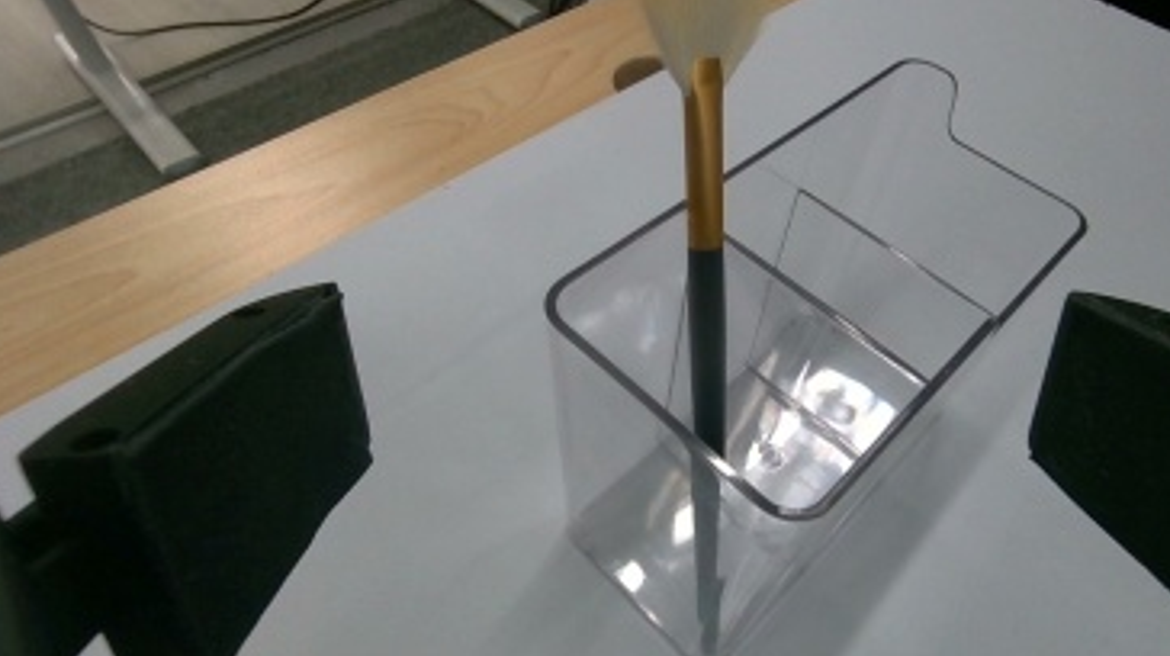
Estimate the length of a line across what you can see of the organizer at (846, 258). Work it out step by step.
Actual size ≈ 15.2 cm
Edges: (569, 536), (985, 158)
Apparent size = √((985 - 569)² + (536 - 158)²) = 562 px
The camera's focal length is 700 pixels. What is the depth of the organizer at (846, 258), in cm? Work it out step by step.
Depth = focal length · actual size / apparent size = 700 · 15.2 / 562 = 18.9 cm
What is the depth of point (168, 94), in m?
1.35
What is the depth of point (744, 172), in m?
0.15
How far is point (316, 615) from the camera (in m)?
0.19
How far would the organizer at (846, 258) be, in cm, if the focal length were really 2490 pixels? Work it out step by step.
Depth = focal length · actual size / apparent size = 2490 · 15.2 / 562 = 67.3 cm
